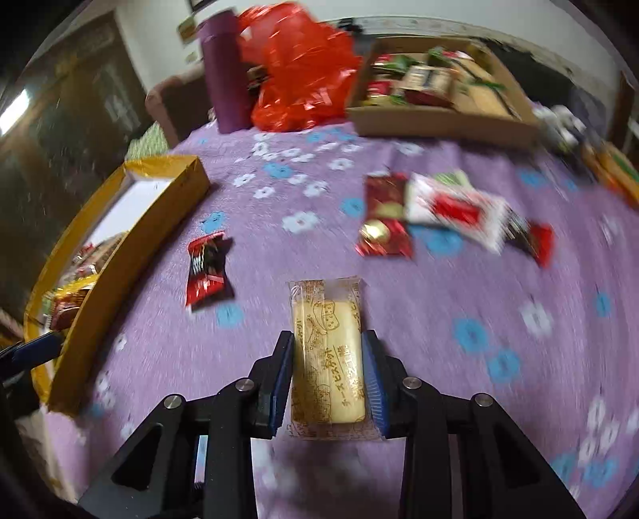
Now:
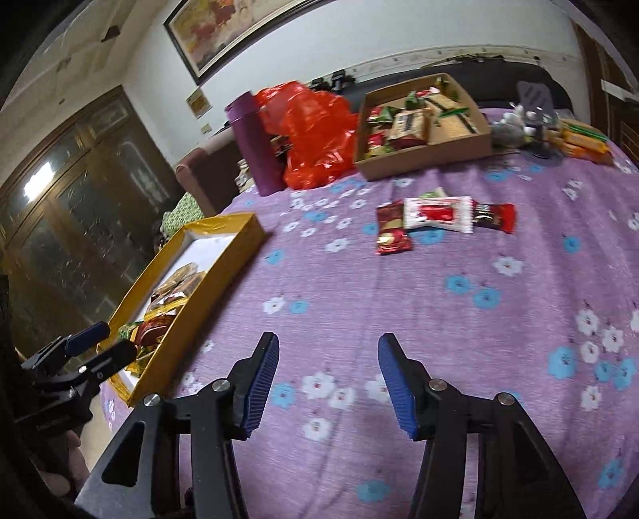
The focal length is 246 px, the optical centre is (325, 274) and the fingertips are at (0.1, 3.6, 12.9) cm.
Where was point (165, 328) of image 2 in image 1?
[76, 311]
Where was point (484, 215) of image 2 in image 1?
[516, 230]
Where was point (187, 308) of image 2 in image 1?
[97, 287]
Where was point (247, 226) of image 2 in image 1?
[185, 175]
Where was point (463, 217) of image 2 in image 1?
[490, 225]
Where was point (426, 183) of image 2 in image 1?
[441, 159]
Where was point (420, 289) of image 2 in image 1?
[416, 333]
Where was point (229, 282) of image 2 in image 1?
[155, 250]
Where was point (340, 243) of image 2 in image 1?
[304, 219]
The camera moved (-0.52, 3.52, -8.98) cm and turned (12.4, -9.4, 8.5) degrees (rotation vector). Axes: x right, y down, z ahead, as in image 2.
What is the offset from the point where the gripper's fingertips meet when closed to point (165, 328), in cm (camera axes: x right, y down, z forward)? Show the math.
Match in image 1: (76, 311)
Lens distortion: too large to triangulate
Estimated depth ≈ 25.8 cm
Right of the camera ≈ -20.3 cm
Down from the camera ≈ 6.9 cm
Offset = (right, down, depth) − fingertips = (-20.3, 6.9, 25.8) − (0.1, 3.6, 12.9) = (-20.4, 3.3, 12.9) cm
Is that point where the fingertips would close? no
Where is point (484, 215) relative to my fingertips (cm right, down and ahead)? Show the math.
Match in image 1: (516, 230)
Lens distortion: too large to triangulate
Estimated depth ≈ 20.5 cm
Right of the camera ≈ 15.9 cm
Down from the camera ≈ -5.9 cm
Offset = (right, down, depth) − fingertips = (15.9, -5.9, 20.5) − (0.1, 3.6, 12.9) = (15.8, -9.5, 7.6) cm
Is that point where the fingertips would close? no
